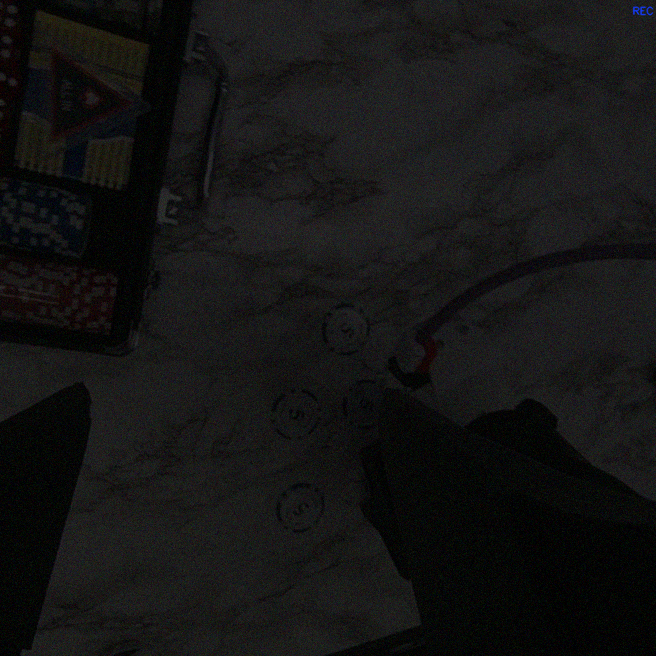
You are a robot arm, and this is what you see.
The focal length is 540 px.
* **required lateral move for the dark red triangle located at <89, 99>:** left
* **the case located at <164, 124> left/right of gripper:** left
